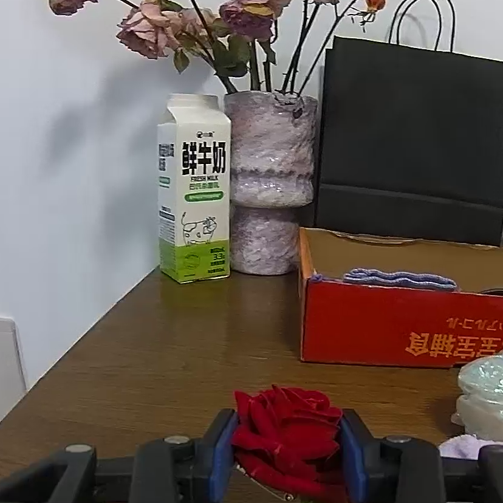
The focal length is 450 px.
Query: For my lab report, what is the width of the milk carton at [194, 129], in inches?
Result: approx. 3.5 inches
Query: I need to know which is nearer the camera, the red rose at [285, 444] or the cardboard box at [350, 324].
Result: the red rose
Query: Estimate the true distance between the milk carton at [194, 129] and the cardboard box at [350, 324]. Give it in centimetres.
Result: approx. 30.8 centimetres
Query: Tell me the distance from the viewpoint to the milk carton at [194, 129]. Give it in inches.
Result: approx. 19.7 inches
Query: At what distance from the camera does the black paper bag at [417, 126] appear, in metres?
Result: approx. 0.536 metres
